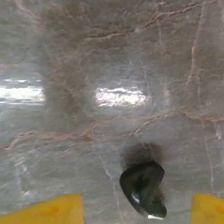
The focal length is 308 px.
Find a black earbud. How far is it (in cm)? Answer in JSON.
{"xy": [143, 190], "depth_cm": 10.9}
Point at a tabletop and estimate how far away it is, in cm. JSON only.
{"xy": [212, 24], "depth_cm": 8.8}
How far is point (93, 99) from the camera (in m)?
0.10
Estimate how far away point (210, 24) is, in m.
0.09
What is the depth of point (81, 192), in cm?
12.2
